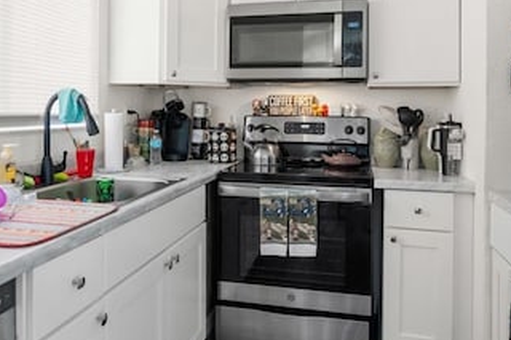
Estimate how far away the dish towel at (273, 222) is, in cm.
222.7
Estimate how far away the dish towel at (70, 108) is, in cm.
191.9
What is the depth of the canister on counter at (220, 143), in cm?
272.3
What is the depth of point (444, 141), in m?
2.312
